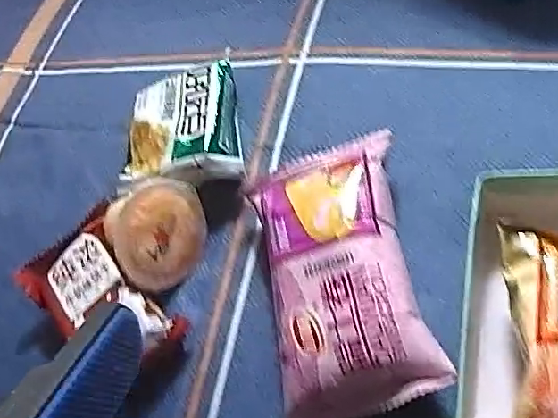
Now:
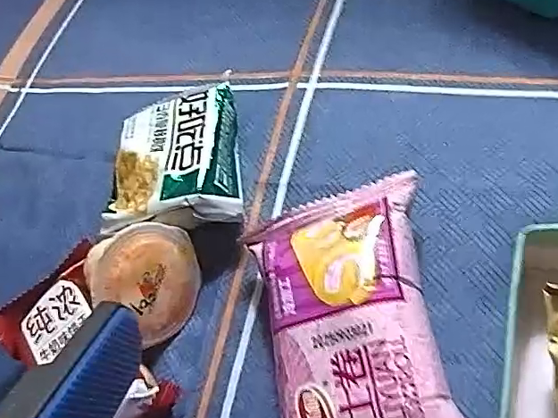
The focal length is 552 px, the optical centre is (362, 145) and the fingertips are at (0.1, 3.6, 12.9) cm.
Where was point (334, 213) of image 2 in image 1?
[321, 167]
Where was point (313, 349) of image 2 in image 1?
[305, 278]
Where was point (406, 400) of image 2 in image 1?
[383, 318]
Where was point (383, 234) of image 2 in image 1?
[363, 182]
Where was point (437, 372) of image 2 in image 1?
[409, 295]
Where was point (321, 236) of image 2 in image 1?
[311, 185]
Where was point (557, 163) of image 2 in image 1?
[515, 123]
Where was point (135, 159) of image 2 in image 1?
[148, 127]
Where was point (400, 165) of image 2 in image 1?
[377, 126]
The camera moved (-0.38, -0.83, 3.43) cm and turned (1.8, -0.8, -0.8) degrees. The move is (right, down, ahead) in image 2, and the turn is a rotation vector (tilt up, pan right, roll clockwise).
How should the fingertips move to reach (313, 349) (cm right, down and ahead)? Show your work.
Match in image 1: (305, 278)
Lens distortion: too large to triangulate
Estimated depth ≈ 15.6 cm
Right of the camera ≈ -1.5 cm
Down from the camera ≈ 6.1 cm
From the fingertips = (right, down, depth) − fingertips = (-1.5, 6.1, 15.6) − (0.1, 3.6, 12.9) = (-1.6, 2.5, 2.7) cm
Would closing now pinch that exact spot? no
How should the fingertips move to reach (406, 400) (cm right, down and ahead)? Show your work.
Match in image 1: (383, 318)
Lens distortion: too large to triangulate
Estimated depth ≈ 14.0 cm
Right of the camera ≈ 1.2 cm
Down from the camera ≈ 7.0 cm
From the fingertips = (right, down, depth) − fingertips = (1.2, 7.0, 14.0) − (0.1, 3.6, 12.9) = (1.1, 3.4, 1.1) cm
Would closing now pinch that exact spot? no
